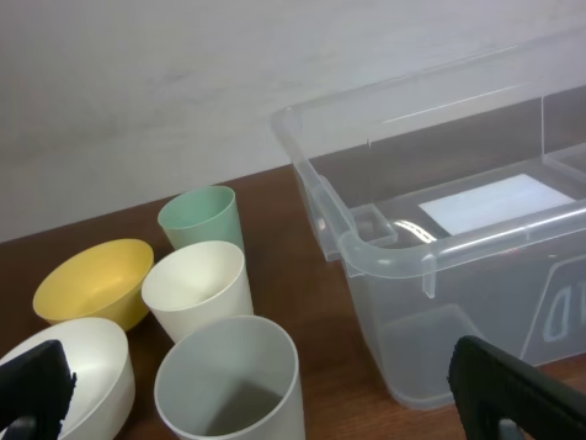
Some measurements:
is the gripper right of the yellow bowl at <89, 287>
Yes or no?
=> Yes
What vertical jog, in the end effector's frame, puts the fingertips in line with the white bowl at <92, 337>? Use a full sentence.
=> The up/down offset of the white bowl at <92, 337> from the tool axis, in the end effector's frame, is 15.8 centimetres down.
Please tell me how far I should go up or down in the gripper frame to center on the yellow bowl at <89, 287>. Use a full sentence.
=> The up/down move of the end effector in its own frame that lines it up with the yellow bowl at <89, 287> is 18.3 centimetres down.
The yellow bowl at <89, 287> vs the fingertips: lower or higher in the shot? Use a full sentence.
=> In the shot, the yellow bowl at <89, 287> appears higher than the fingertips.
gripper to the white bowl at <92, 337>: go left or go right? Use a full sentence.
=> For alignment with the white bowl at <92, 337>, the direction of travel is left.
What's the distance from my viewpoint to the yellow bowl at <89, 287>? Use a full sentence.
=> The distance between the lens and the yellow bowl at <89, 287> is 42.9 centimetres.
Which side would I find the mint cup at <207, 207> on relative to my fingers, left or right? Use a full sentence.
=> The mint cup at <207, 207> lies to the gripper's left.
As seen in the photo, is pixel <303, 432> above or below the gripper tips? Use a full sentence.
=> In the photo, pixel <303, 432> is below the gripper tips.
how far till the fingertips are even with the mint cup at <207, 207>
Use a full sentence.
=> Ignoring sideways offset, the mint cup at <207, 207> is ahead of the fingertips along the approach axis by 29.3 centimetres.
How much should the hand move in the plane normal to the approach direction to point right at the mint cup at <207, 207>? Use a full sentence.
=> Aligning the claw with the mint cup at <207, 207> in gripper coordinates takes 5.7 centimetres left and 9.3 centimetres down.
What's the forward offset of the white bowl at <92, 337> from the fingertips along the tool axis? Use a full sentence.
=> The fingertips would draw level with the white bowl at <92, 337> after a forward move of 18.0 centimetres.
